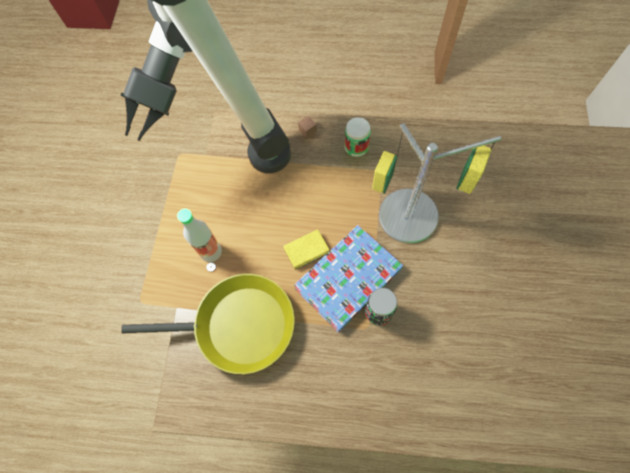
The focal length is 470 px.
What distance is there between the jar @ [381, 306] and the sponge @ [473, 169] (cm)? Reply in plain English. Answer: Straight line: 35.5 centimetres.
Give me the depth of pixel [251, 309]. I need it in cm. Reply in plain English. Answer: I'd say 116.7 centimetres.
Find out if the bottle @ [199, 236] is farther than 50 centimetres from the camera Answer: Yes.
